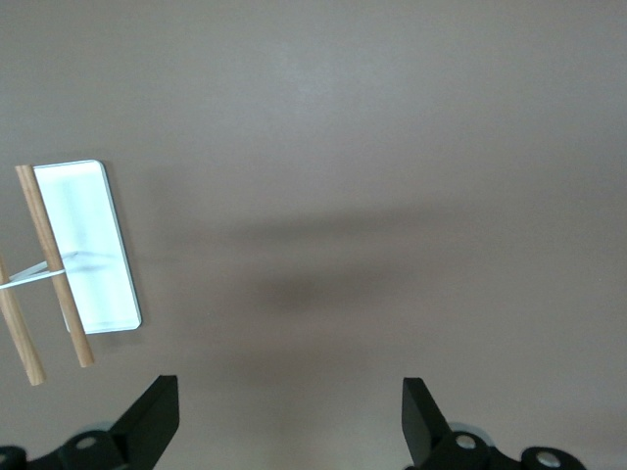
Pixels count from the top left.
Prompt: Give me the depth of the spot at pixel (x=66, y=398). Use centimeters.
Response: 58.1

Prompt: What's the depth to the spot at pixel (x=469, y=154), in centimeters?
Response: 48.3

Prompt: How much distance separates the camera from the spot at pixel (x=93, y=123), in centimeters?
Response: 47.7

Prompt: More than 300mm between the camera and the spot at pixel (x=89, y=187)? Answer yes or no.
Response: yes

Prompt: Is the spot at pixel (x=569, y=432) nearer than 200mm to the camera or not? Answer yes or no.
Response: no

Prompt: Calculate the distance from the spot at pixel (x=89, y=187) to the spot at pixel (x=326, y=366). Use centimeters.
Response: 41.0

